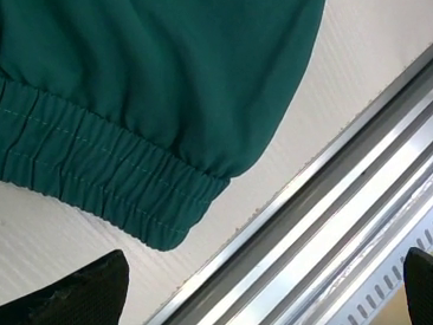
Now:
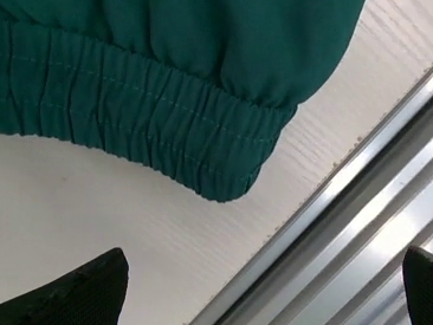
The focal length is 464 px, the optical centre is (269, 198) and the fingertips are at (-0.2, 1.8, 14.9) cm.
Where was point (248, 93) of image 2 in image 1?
[202, 165]
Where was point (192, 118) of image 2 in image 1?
[149, 179]
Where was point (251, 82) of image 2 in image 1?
[206, 156]
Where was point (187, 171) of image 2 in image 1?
[137, 223]
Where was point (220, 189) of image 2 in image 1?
[166, 239]
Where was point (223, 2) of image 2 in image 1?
[192, 95]
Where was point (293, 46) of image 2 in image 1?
[239, 134]
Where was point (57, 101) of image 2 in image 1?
[26, 151]
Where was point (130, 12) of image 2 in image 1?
[116, 90]
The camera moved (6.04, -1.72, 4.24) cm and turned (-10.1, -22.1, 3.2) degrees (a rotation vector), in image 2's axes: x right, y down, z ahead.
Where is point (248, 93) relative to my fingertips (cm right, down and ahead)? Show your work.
Same point in image 1: (202, 165)
Lens distortion: small
Corrected for the turn = (202, 165) rotated by (10.1, 22.1, -3.2) degrees = (380, 77)
Disparity in x = 380 - 248 = 132 px
Pixels from centre = 380 - 269 = 111 px
Depth = (focal length × move right - pixels from centre × move ahead) / disparity = (464 × 6.04 - 111 × 4.24) / 132 = (2802.56 - 470.64) / 132 = 2331.92 / 132 = 17.7 cm
Right of the camera = (x - centre x) × depth / focal length = (248 - 269) × 17.7 / 464 = -0.8 cm
Down from the camera = (y - centre y) × depth / focal length = (93 - 198) × 17.7 / 464 = -4.0 cm
From the fingertips = (right, down, depth) - fingertips = (-0.8, -4.0, 17.7) - (-0.2, 1.8, 14.9) = (-0.6, -5.8, 2.8) cm
Between the fingers? no
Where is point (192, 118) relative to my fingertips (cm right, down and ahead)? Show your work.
Same point in image 1: (149, 179)
Lens distortion: small
Corrected for the turn = (149, 179) rotated by (10.1, 22.1, -3.2) degrees = (327, 98)
Disparity in x = 327 - 192 = 135 px
Pixels from centre = 327 - 269 = 58 px
Depth = (focal length × move right - pixels from centre × move ahead) / disparity = (464 × 6.04 - 58 × 4.24) / 135 = (2802.56 - 245.92) / 135 = 2556.64 / 135 = 18.9 cm
Right of the camera = (x - centre x) × depth / focal length = (192 - 269) × 18.9 / 464 = -3.1 cm
Down from the camera = (y - centre y) × depth / focal length = (118 - 198) × 18.9 / 464 = -3.3 cm
From the fingertips = (right, down, depth) - fingertips = (-3.1, -3.3, 18.9) - (-0.2, 1.8, 14.9) = (-2.9, -5.1, 4.0) cm
Between the fingers? no
